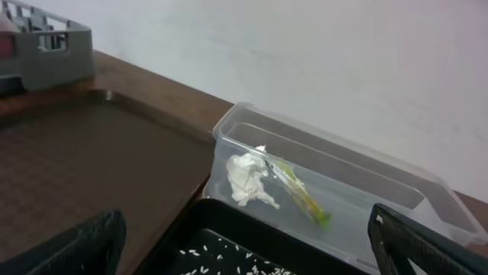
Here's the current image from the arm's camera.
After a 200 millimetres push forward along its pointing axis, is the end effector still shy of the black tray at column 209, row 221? No.
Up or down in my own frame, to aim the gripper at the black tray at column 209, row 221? Down.
